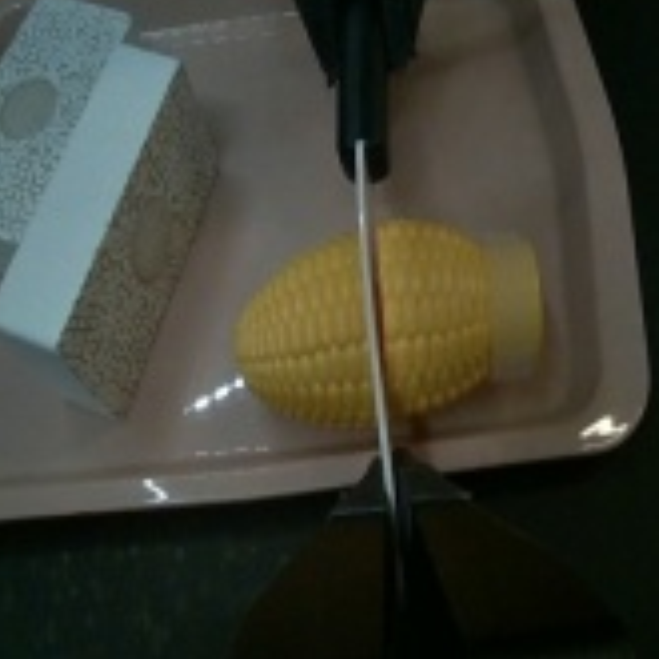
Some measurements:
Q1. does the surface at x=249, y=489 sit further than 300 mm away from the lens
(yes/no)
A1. No.

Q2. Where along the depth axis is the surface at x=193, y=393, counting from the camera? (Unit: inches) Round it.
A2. The camera is 8 in from the surface at x=193, y=393.

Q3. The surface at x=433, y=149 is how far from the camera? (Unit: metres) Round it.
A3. About 0.23 m from the camera.

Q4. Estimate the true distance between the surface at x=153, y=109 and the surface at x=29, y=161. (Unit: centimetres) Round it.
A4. It's about 5 cm.

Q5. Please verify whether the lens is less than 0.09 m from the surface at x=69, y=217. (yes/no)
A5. No.

